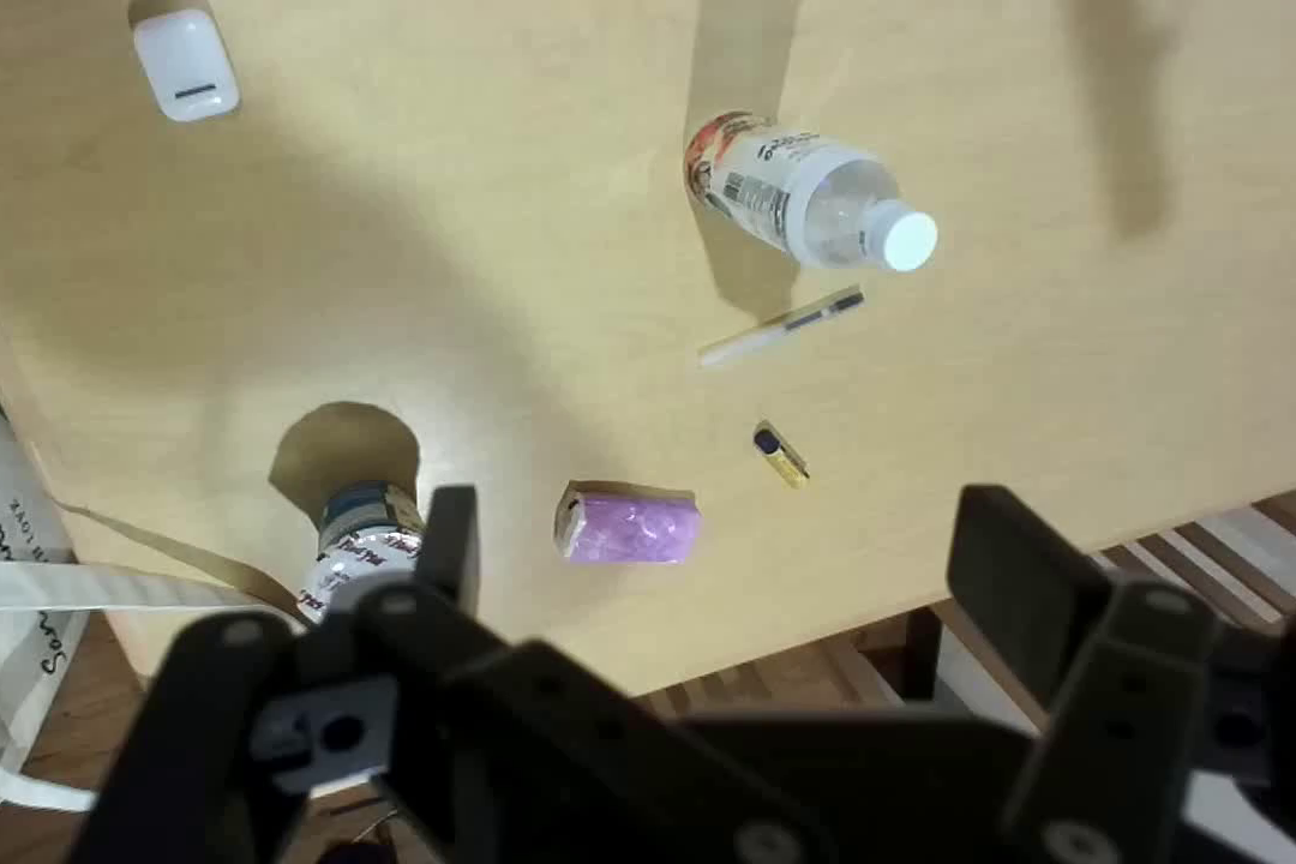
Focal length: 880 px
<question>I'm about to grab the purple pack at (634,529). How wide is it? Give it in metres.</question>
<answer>0.065 m</answer>
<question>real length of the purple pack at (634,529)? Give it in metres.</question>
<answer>0.121 m or so.</answer>
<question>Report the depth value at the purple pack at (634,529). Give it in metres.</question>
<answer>Depth: 0.706 m.</answer>
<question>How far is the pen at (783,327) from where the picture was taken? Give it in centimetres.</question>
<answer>Roughly 68.3 cm.</answer>
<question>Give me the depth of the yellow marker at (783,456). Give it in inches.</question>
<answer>29.0 in or so.</answer>
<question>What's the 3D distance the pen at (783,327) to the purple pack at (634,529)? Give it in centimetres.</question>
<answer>Roughly 19.7 cm in a straight line.</answer>
